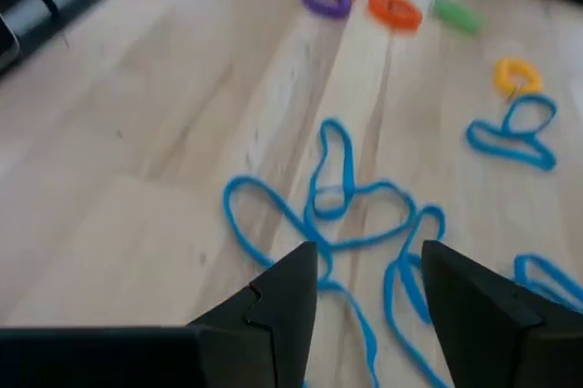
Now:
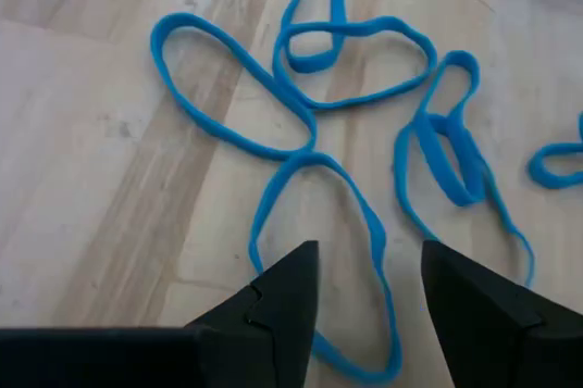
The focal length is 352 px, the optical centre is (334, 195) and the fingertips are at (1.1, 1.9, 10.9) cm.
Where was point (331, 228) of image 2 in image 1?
[338, 338]
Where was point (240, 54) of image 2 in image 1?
[281, 204]
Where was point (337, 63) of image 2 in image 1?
[346, 213]
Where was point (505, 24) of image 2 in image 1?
[466, 183]
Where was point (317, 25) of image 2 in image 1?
[334, 186]
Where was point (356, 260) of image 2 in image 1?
[356, 366]
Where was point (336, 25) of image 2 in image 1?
[347, 187]
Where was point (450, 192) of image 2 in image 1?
[421, 313]
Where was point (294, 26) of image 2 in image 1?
[319, 187]
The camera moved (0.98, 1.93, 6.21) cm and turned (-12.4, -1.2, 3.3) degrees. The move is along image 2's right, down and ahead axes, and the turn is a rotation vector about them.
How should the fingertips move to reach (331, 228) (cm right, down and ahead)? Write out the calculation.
Same point in image 1: (338, 338)
Lens distortion: small
Corrected for the turn = (338, 338) rotated by (12.4, 1.2, -3.3) degrees = (351, 255)
Shift in y = 255 - 228 = 27 px
Pixels from centre = 255 - 195 = 60 px
Depth = (focal length * move down - pixels from centre * move ahead) / shift = (352 * 1.93 - 60 * 6.21) / 27 = (679.36 - 372.6) / 27 = 306.76 / 27 = 11.4 cm
Right of the camera = (x - centre x) * depth / focal length = (331 - 334) * 11.4 / 352 = -0.1 cm
Down from the camera = (y - centre y) * depth / focal length = (228 - 195) * 11.4 / 352 = 1.1 cm
Offset = (right, down, depth) - fingertips = (-0.1, 1.1, 11.4) - (1.1, 1.9, 10.9) = (-1.2, -0.8, 0.5) cm
Would the fingertips close on that exact spot? maybe
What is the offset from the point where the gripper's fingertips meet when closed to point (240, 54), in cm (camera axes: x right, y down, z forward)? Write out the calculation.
Same point in image 1: (281, 204)
Lens distortion: small
Corrected for the turn = (281, 204) rotated by (12.4, 1.2, -3.3) degrees = (286, 130)
Shift in y = 130 - 54 = 76 px
Pixels from centre = 130 - 195 = -65 px
Depth = (focal length * move down - pixels from centre * move ahead) / shift = (352 * 1.93 - (-65) * 6.21) / 76 = (679.36 - (-403.65)) / 76 = 1083.01 / 76 = 14.3 cm
Right of the camera = (x - centre x) * depth / focal length = (240 - 334) * 14.3 / 352 = -3.8 cm
Down from the camera = (y - centre y) * depth / focal length = (54 - 195) * 14.3 / 352 = -5.7 cm
Offset = (right, down, depth) - fingertips = (-3.8, -5.7, 14.3) - (1.1, 1.9, 10.9) = (-4.9, -7.6, 3.4) cm
Would the fingertips close on that exact spot? no
